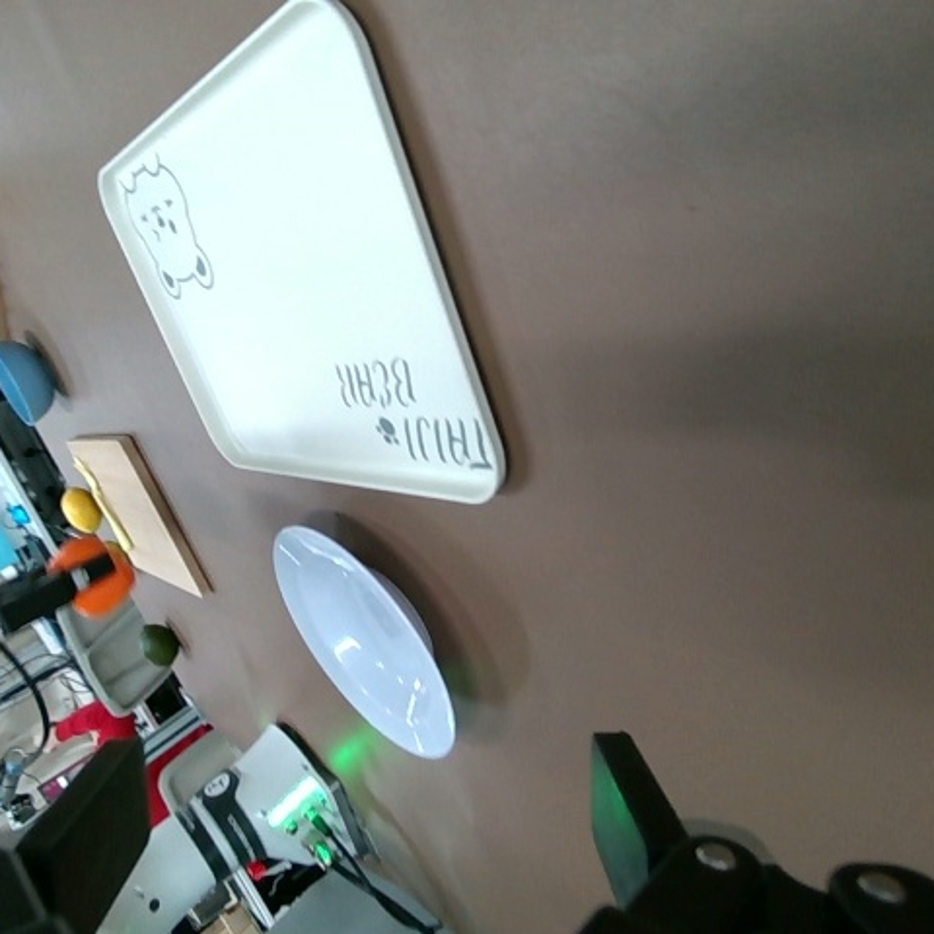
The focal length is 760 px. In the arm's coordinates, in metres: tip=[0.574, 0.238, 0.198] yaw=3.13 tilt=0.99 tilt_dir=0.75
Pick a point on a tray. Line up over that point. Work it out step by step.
Tray: at (267, 218)
Spot straight below the gripper: (802, 387)
Error right in the image: about -0.327 m
Error up in the image: about -0.040 m (as if seen from straight overhead; perspective puts the point's pixel above the landing spot)
Image right, in the arm's axes = (cos(yaw), sin(yaw)) = (cos(3.13), sin(3.13)) = (-1.000, 0.012)
Image up, in the arm's axes = (-sin(yaw), cos(yaw)) = (-0.012, -1.000)
Move = error right * image right + error up * image up = -0.327 * (-1.000, 0.012) + (-0.040) * (-0.012, -1.000) = (0.327, 0.036) m
Target = tip + move = (0.574, 0.238) + (0.327, 0.036) = (0.901, 0.274) m
Distance to move = sqrt(0.327^2 + 0.036^2) = 0.329 m
Already lined up (within 0.02 m)? 0.329 >= 0.02, so no
